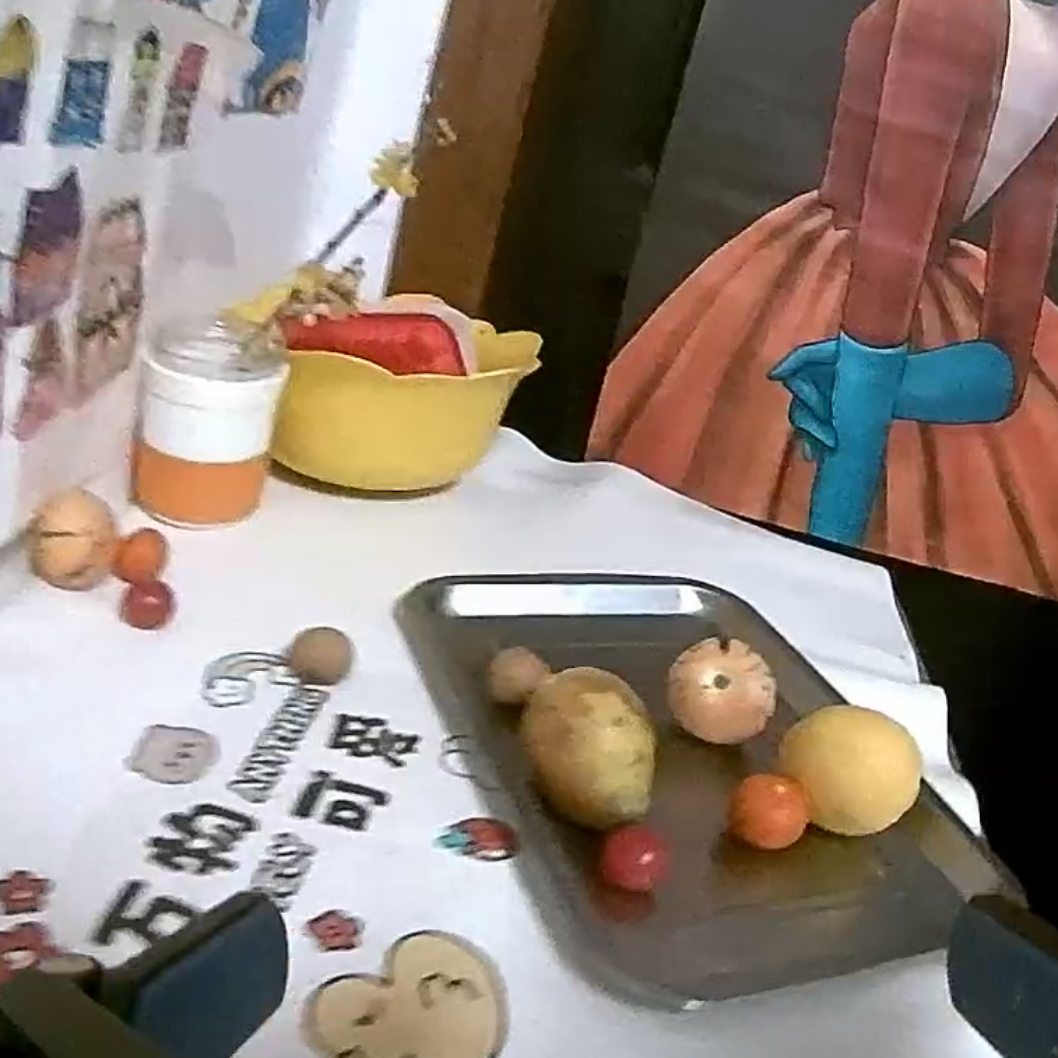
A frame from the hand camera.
(1) If the small orange at pixel (766, 815) were slid straight up to the top edge of the photo, would it still be in the left half?
Solution: no
(2) Would the metal tray at pixel (735, 921) sit on the right once the photo is rotated through 180 degrees?
Solution: no
